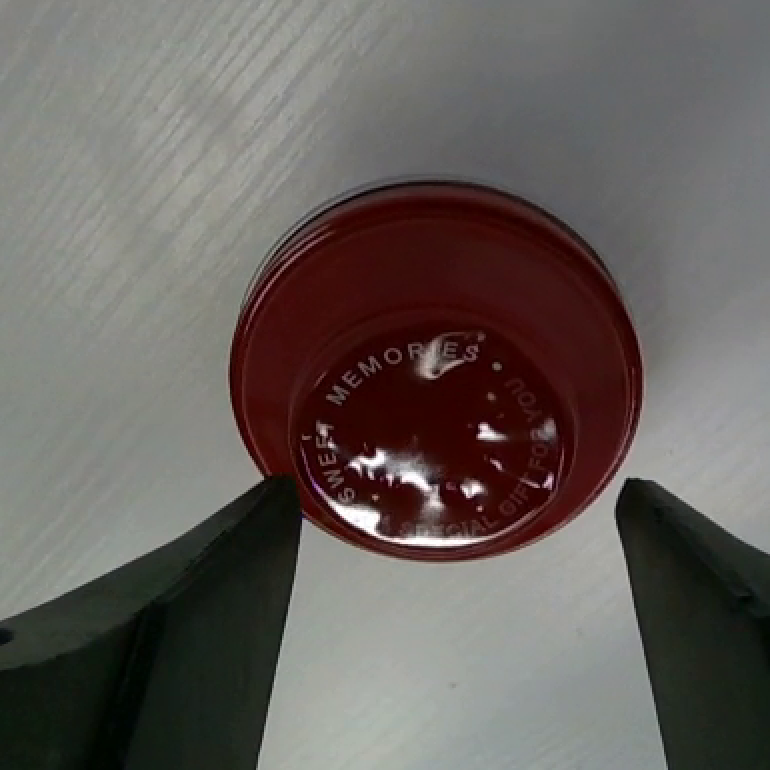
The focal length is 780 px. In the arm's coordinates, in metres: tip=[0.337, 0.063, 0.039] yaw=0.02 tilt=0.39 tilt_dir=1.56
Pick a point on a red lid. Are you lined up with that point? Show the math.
Red lid: at (433, 393)
Where the gripper would land: (465, 495)
Gap right in the image ≈ -0.007 m
Gap up in the image ≈ 0.022 m
Image right, in the arm's axes = (cos(yaw), sin(yaw)) = (cos(0.02), sin(0.02)) = (1.000, 0.020)
Image up, in the arm's axes = (-sin(yaw), cos(yaw)) = (-0.020, 1.000)
Move = gap right × image right + gap up × image up = -0.007 × (1.000, 0.020) + 0.022 × (-0.020, 1.000) = (-0.007, 0.022) m
Goal = tip + move = (0.337, 0.063) + (-0.007, 0.022) = (0.330, 0.085) m
Length of the move = √((-0.007)² + 0.022²) = 0.023 m
Lined up (within 0.02 m)? 0.023 ≥ 0.02, so no
